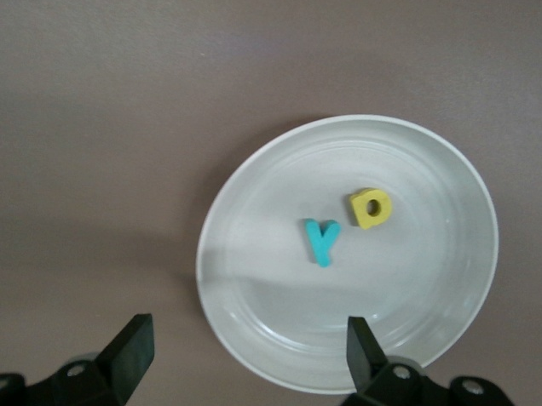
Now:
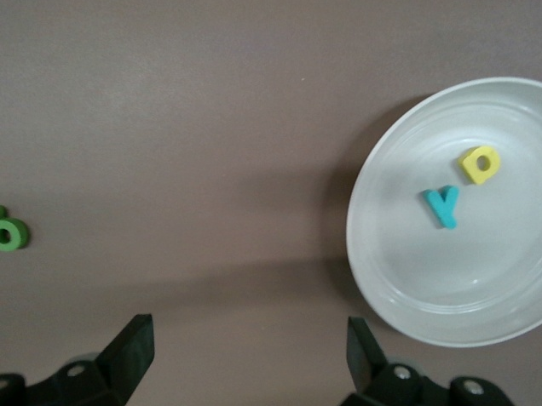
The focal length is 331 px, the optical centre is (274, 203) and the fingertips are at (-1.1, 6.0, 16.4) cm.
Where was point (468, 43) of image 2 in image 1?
[394, 75]
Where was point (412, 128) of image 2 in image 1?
[309, 147]
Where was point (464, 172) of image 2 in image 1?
[352, 211]
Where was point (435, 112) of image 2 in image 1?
[339, 138]
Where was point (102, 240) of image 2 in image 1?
out of view
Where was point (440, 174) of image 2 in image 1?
[328, 205]
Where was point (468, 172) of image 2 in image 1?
[355, 212]
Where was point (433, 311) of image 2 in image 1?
[286, 346]
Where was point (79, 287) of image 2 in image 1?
out of view
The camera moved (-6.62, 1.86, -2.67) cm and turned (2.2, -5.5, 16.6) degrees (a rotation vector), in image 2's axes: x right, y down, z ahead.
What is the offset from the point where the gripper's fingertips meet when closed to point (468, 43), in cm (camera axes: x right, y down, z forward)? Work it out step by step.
Match in image 1: (394, 75)
Lens distortion: small
Corrected for the turn = (394, 75) rotated by (-2.2, 5.5, -16.6) degrees = (387, 51)
Disparity in x = 387 − 468 = -81 px
Pixels from centre = 387 − 274 = 113 px
Depth = (focal length × move right − pixels from centre × move ahead) ÷ disparity = (331 × (-6.62) − 113 × (-2.67)) ÷ (-81) = (-2191.22 − (-301.71)) ÷ (-81) = -1889.51 ÷ (-81) = 23.3 cm
Right of the camera ≈ 13.8 cm
Down from the camera ≈ -11.4 cm
From the fingertips = (right, down, depth) − fingertips = (13.8, -11.4, 23.3) − (-1.1, 6.0, 16.4) = (14.9, -17.4, 6.9) cm
Between the fingers? no
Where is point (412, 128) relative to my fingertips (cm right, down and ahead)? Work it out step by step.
Match in image 1: (309, 147)
Lens distortion: small
Corrected for the turn = (309, 147) rotated by (-2.2, 5.5, -16.6) degrees = (325, 147)
Disparity in x = 325 − 412 = -87 px
Pixels from centre = 325 − 274 = 51 px
Depth = (focal length × move right − pixels from centre × move ahead) ÷ disparity = (331 × (-6.62) − 51 × (-2.67)) ÷ (-87) = (-2191.22 − (-136.17)) ÷ (-87) = -2055.05 ÷ (-87) = 23.6 cm
Right of the camera = (x − centre x) × depth ÷ focal length = (412 − 274) × 23.6 ÷ 331 = 9.8 cm
Down from the camera = (y − centre y) × depth ÷ focal length = (128 − 203) × 23.6 ÷ 331 = -5.3 cm
From the fingertips = (right, down, depth) − fingertips = (9.8, -5.3, 23.6) − (-1.1, 6.0, 16.4) = (10.9, -11.3, 7.2) cm
Between the fingers? no
